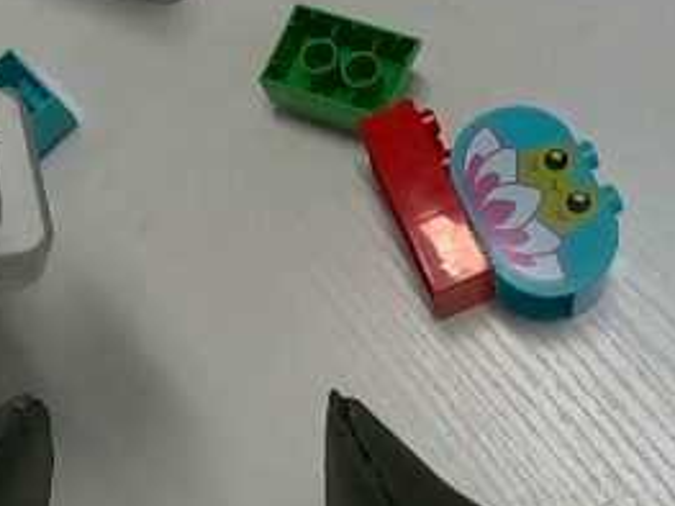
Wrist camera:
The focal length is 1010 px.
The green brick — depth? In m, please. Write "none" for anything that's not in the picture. 0.342 m
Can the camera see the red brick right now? yes
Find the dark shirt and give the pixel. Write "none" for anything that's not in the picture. none
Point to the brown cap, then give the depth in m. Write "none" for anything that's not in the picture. none
